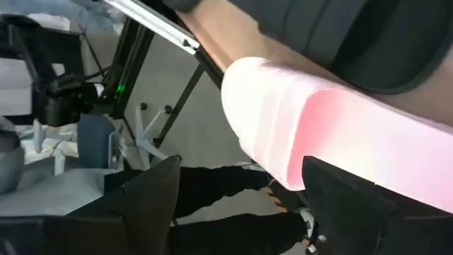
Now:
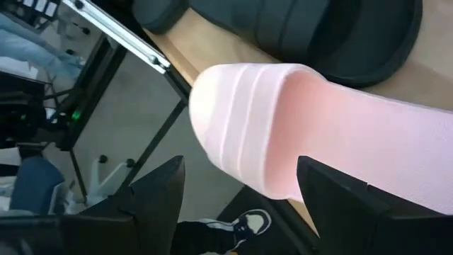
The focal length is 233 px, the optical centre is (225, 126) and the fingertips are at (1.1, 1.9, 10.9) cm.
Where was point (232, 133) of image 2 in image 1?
[261, 134]
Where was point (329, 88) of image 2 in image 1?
[351, 100]
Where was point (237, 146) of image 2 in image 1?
[265, 146]
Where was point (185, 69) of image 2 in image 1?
[214, 52]
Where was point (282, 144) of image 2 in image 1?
[303, 146]
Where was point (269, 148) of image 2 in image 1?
[293, 149]
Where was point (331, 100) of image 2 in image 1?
[352, 109]
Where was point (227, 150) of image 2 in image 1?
[257, 147]
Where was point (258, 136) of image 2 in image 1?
[283, 141]
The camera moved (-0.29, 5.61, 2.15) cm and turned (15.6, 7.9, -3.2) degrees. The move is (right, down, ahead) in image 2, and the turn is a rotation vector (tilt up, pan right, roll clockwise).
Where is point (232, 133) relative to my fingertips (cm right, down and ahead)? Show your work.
In image 1: (261, 134)
Lens distortion: small
With the camera's turn undone = (261, 134) rotated by (-15.6, -7.9, 3.2) degrees = (227, 201)
Disparity in y = 201 - 133 = 68 px
Pixels from centre = 201 - 126 = 75 px
Depth = (focal length * move down - pixels from centre * move ahead) / disparity = (233 * 5.61 - 75 * 2.15) / 68 = (1307.13 - 161.25) / 68 = 1145.88 / 68 = 16.9 cm
Right of the camera = (x - centre x) * depth / focal length = (232 - 225) * 16.9 / 233 = 0.5 cm
Down from the camera = (y - centre y) * depth / focal length = (133 - 126) * 16.9 / 233 = 0.5 cm
From the fingertips = (right, down, depth) - fingertips = (0.5, 0.5, 16.9) - (1.1, 1.9, 10.9) = (-0.6, -1.4, 6.0) cm
Between the fingers? no
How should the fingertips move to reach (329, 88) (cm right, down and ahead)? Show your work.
In image 1: (351, 100)
Lens distortion: small
With the camera's turn undone = (351, 100) rotated by (-15.6, -7.9, 3.2) degrees = (313, 169)
Disparity in y = 169 - 88 = 81 px
Pixels from centre = 169 - 126 = 43 px
Depth = (focal length * move down - pixels from centre * move ahead) / disparity = (233 * 5.61 - 43 * 2.15) / 81 = (1307.13 - 92.45) / 81 = 1214.68 / 81 = 15.0 cm
Right of the camera = (x - centre x) * depth / focal length = (329 - 225) * 15.0 / 233 = 6.7 cm
Down from the camera = (y - centre y) * depth / focal length = (88 - 126) * 15.0 / 233 = -2.4 cm
From the fingertips = (right, down, depth) - fingertips = (6.7, -2.4, 15.0) - (1.1, 1.9, 10.9) = (5.6, -4.3, 4.1) cm
Between the fingers? no
